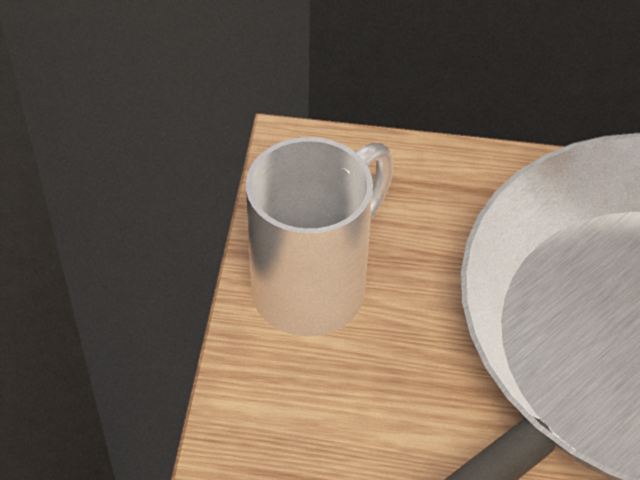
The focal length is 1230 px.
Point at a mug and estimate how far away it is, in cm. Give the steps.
Pixel: (313, 261)
Edges: (305, 335), (322, 138)
Size in the image = sqrt((322 - 305)^2 + (335 - 138)^2) = 198 px
True size ≈ 11.2 cm
Distance from the camera = focal length * true size / size in the image = 1230 * 11.2 / 198 = 69.6 cm
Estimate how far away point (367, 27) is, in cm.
117.7
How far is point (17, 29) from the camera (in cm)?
219.3
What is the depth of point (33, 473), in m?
0.97
